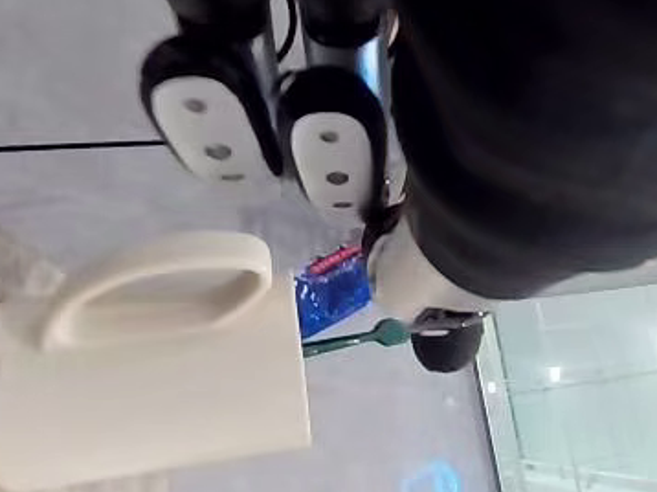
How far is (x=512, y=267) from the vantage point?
8.0 centimetres

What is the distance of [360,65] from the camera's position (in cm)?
10.6

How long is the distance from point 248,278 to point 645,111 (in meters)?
0.166

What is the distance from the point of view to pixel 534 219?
69mm

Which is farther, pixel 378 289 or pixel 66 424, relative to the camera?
pixel 66 424

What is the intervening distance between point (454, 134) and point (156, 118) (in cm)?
6.4

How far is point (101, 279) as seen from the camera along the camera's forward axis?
18.8cm

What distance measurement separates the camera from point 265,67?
4.22 inches

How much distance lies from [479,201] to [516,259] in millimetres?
12

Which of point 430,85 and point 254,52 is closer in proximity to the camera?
point 430,85

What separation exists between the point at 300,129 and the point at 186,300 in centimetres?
11.4

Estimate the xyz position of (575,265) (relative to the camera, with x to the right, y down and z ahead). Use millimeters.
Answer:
(35, 3, 75)

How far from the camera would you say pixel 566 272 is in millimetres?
78

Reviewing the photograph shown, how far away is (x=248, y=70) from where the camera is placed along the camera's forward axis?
10.2 cm

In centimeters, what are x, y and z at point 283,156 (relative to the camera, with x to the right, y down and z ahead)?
(-0.9, -1.9, 12.1)

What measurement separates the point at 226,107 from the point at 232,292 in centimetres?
11.1

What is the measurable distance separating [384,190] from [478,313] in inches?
1.39

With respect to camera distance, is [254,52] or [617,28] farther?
[254,52]

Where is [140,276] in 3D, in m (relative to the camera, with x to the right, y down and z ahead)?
(-0.058, 0.009, 0.189)

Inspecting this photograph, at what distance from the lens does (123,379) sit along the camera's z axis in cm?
18.4

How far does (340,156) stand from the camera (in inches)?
4.38

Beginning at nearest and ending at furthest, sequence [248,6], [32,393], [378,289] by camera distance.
[248,6] → [378,289] → [32,393]

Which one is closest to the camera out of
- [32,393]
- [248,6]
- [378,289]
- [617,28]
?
[617,28]
